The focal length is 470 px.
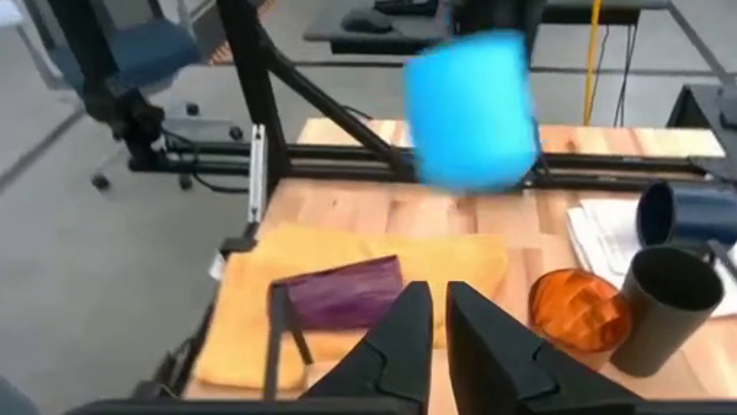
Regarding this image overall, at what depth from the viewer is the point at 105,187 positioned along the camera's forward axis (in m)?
2.17

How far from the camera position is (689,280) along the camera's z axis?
16.60 inches

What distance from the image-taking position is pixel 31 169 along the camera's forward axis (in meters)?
2.33

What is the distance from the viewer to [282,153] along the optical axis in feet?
2.62

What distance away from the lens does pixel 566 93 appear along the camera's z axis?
8.018ft

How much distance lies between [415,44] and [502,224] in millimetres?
535

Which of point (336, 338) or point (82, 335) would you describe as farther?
point (82, 335)

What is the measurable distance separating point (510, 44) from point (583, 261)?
17.04 inches

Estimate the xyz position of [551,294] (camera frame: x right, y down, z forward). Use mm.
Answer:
(173, 82, 432)

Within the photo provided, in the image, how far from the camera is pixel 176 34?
2.00 metres

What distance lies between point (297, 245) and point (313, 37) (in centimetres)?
62.2

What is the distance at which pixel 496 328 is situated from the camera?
0.260 feet

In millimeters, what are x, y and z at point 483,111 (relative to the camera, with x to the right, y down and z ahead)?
(71, -59, 288)

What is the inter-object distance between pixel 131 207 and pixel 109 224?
11.5cm

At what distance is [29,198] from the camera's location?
7.087ft

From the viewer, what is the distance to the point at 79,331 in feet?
5.30

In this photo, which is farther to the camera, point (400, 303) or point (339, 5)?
point (339, 5)

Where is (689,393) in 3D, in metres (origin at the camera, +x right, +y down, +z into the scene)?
(0.328, 0.190, 0.452)

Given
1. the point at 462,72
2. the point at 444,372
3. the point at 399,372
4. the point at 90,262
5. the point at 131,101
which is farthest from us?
the point at 90,262

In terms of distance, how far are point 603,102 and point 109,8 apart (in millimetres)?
2319

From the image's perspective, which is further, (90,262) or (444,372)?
(90,262)

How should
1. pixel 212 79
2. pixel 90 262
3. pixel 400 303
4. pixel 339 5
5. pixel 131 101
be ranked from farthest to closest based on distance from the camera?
pixel 212 79, pixel 90 262, pixel 339 5, pixel 131 101, pixel 400 303

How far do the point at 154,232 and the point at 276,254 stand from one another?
1.46 m
